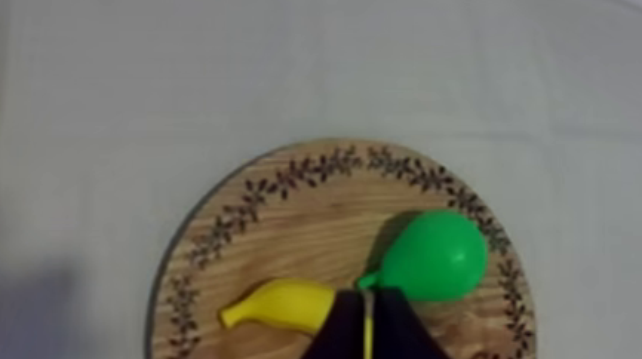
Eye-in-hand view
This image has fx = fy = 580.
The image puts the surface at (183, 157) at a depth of 16.7 inches.
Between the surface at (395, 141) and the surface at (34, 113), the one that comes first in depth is the surface at (34, 113).
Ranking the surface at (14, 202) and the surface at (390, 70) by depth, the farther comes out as the surface at (390, 70).
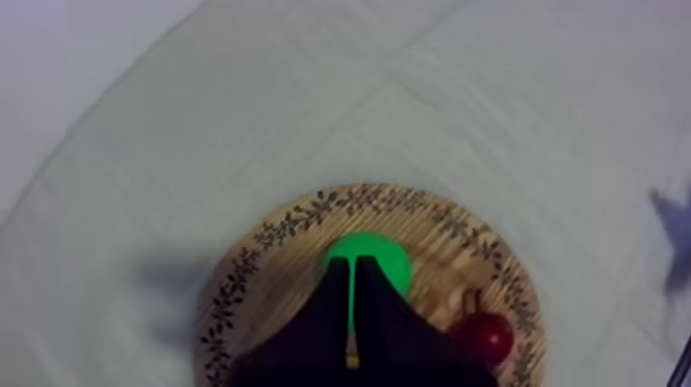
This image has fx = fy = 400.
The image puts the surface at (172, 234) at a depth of 14.0 inches.
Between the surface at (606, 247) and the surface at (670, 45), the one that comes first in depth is the surface at (606, 247).
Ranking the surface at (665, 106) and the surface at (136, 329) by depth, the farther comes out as the surface at (665, 106).
